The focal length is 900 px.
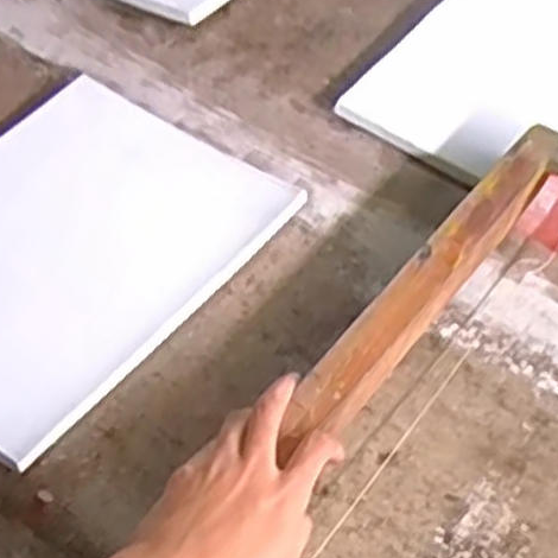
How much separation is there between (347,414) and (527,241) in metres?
0.209

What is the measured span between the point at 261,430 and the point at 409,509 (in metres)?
0.109

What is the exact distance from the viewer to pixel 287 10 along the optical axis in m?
0.808

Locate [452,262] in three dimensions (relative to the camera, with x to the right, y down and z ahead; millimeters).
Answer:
(108, -9, 563)

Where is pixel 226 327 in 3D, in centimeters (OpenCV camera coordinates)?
(-3.4, 3.2, 58.5)

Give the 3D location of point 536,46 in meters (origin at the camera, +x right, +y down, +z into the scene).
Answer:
(0.211, -0.187, 0.767)

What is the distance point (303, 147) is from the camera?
0.699 metres

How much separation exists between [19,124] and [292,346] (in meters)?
0.277

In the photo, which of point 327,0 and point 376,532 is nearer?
point 376,532

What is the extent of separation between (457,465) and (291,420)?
0.114 metres

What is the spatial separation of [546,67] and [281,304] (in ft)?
1.057

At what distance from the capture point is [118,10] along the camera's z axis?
0.803 m

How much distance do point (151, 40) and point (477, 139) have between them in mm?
286

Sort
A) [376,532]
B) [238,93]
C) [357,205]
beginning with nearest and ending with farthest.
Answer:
[376,532] → [357,205] → [238,93]

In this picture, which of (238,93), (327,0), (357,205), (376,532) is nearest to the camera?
(376,532)

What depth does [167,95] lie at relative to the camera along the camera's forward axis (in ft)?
2.414

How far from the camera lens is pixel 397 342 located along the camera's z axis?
530mm

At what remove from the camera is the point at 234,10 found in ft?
2.644

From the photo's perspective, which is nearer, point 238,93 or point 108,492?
point 108,492

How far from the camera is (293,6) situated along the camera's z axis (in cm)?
81.2

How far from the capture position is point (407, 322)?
20.91 inches

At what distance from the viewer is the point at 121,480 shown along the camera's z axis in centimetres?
51.3
